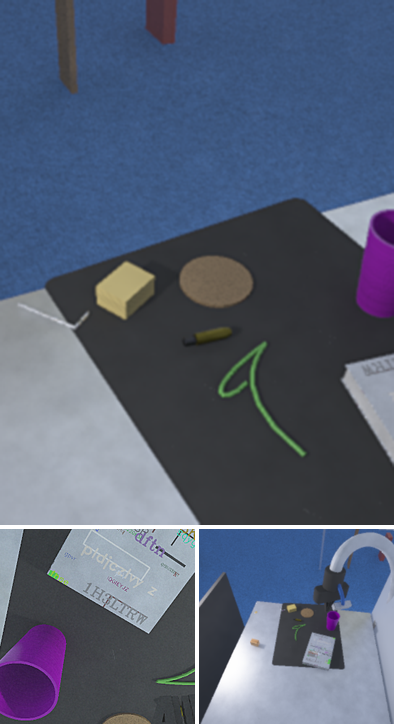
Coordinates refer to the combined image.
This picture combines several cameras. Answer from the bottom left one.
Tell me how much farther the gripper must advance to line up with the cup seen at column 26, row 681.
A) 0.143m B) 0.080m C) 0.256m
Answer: C) 0.256m
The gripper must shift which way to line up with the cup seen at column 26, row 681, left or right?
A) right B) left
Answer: B) left
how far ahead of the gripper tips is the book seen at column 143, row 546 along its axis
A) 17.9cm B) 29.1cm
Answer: B) 29.1cm
